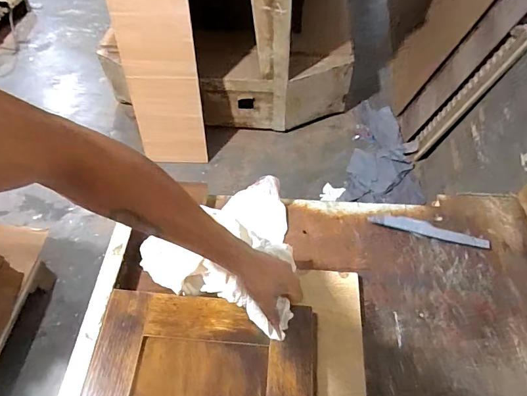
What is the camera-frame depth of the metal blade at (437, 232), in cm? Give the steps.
Edges: (370, 217), (491, 245)
Real size across the view ≈ 22.4 cm
Size in pixels = sqrt((491 - 370)^2 + (245 - 217)^2) = 124 px
Focal length ≈ 370 px
Depth = focal length * real size / size in pixels = 370 * 22.4 / 124 = 66.8 cm
